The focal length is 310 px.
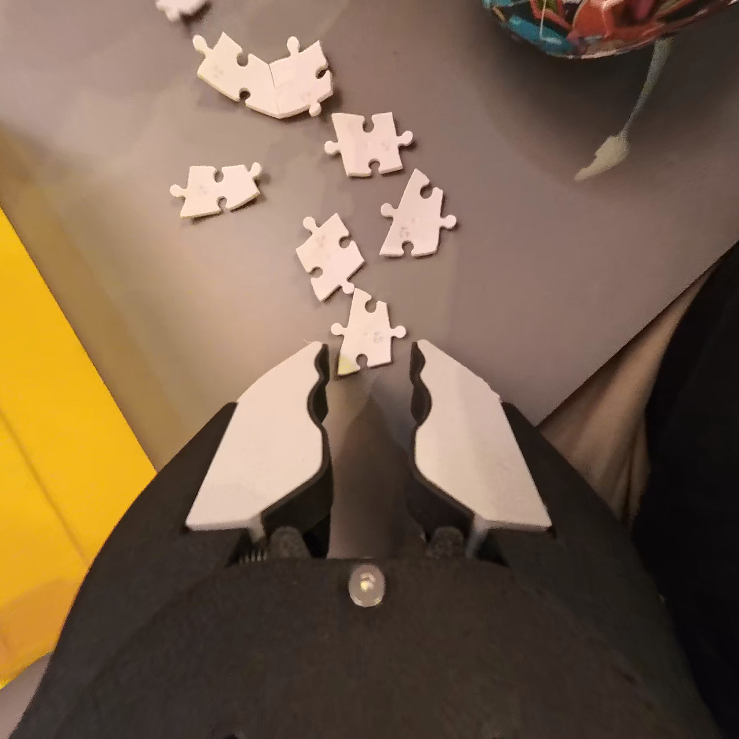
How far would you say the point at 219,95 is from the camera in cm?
15.1

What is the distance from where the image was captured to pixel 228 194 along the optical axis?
0.15 m

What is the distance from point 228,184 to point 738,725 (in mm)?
294

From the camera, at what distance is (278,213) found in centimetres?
15.0

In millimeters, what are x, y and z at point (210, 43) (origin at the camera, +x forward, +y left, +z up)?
(151, 77, 159)

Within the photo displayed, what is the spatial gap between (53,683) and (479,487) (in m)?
0.07

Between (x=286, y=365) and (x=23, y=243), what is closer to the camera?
(x=286, y=365)

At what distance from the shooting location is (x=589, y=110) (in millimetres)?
136

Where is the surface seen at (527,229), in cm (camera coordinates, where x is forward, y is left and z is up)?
(14.0, -7.1, 6.3)

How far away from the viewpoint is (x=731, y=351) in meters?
0.12

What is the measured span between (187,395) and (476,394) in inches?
5.45

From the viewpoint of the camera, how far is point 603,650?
0.139ft

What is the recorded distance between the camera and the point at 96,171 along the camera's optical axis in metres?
0.16

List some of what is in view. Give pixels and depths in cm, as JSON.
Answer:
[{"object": "yellow box", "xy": [60, 400], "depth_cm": 13.1}, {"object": "grey table", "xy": [119, 119], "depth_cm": 15.6}, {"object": "colourful puzzle ball", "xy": [600, 28], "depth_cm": 9.5}]

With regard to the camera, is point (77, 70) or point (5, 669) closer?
point (5, 669)

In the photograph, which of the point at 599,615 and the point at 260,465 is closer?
the point at 599,615

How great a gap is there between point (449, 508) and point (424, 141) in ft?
0.51

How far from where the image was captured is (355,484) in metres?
0.15
